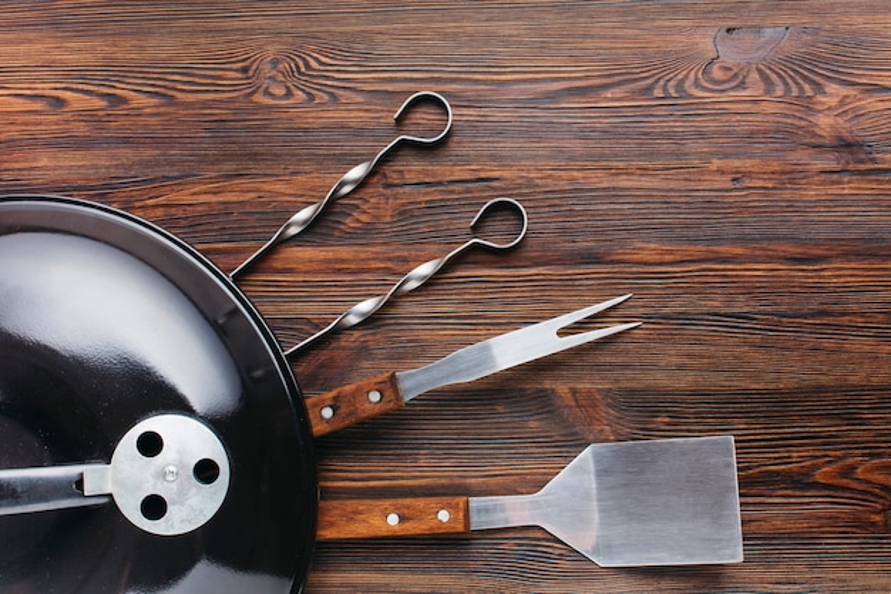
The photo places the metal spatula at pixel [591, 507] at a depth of 39.2 inches.
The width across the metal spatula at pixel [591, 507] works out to 3.4 inches.
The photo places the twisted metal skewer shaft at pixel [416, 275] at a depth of 40.1 inches.
